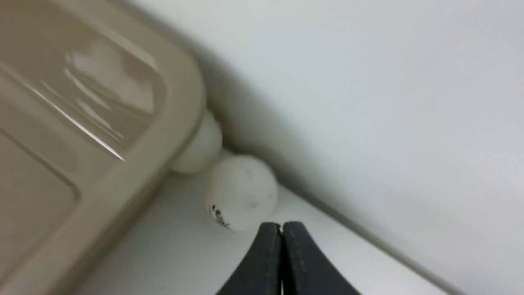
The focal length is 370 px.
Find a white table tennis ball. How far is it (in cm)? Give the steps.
Pixel: (242, 189)
Edge pixels: (234, 230), (250, 156)
Apparent size = sqrt((250 - 234)^2 + (230 - 156)^2) = 76 px
Actual size: about 4.7 cm
Distance from the camera = focal length * actual size / apparent size = 370 * 4.7 / 76 = 22.9 cm
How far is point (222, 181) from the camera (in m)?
0.222
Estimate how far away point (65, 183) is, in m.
0.222
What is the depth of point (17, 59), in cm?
25.6
